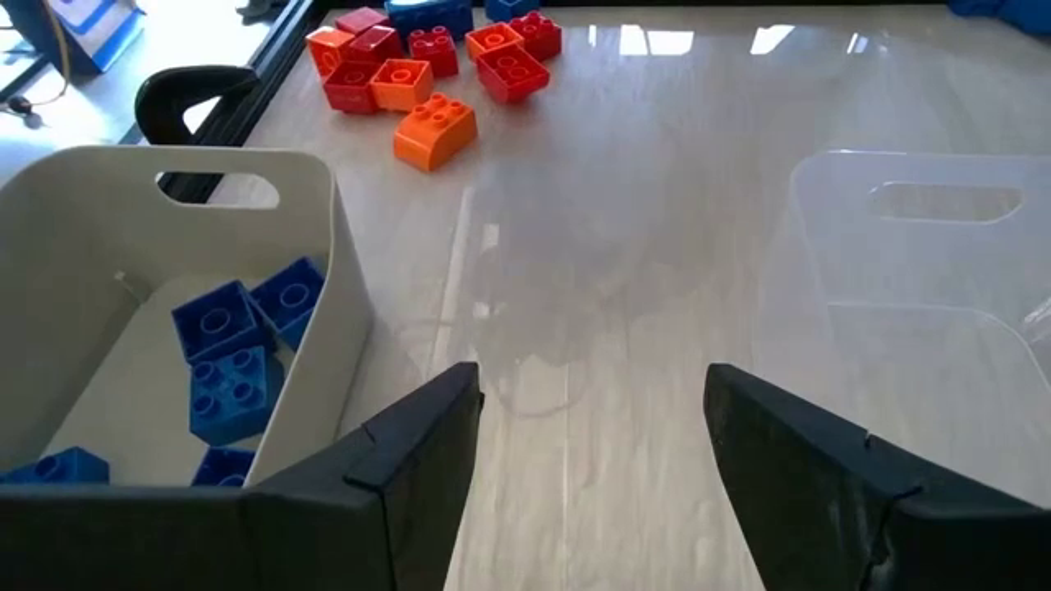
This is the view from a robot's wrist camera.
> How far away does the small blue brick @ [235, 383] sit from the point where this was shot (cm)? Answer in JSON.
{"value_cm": 22.0}
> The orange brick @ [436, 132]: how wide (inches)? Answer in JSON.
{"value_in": 2.1}
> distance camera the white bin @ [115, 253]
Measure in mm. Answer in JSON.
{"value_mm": 254}
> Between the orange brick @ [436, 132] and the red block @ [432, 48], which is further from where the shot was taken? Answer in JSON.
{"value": "red block"}
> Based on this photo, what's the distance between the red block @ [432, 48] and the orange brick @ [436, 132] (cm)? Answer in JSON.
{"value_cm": 10.1}
